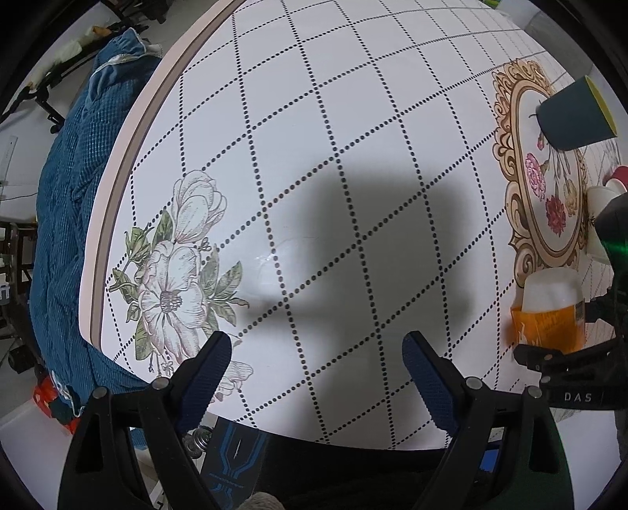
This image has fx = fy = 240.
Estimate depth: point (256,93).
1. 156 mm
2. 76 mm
1.
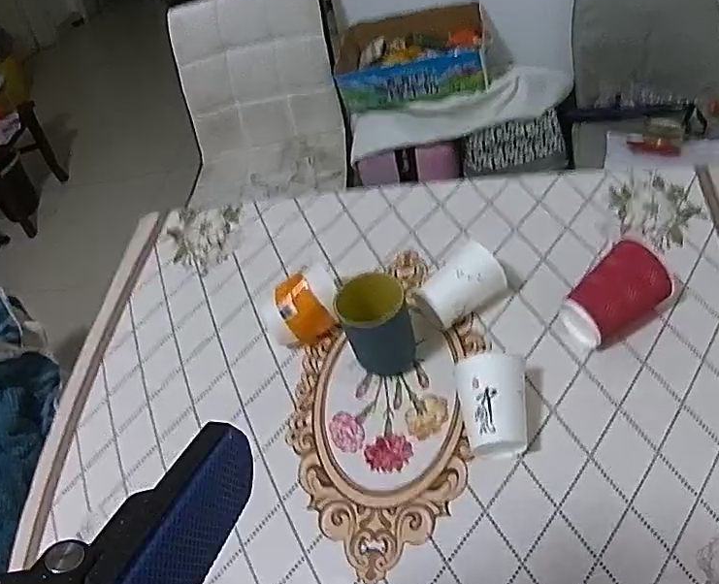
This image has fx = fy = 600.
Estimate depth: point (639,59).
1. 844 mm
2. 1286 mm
2.
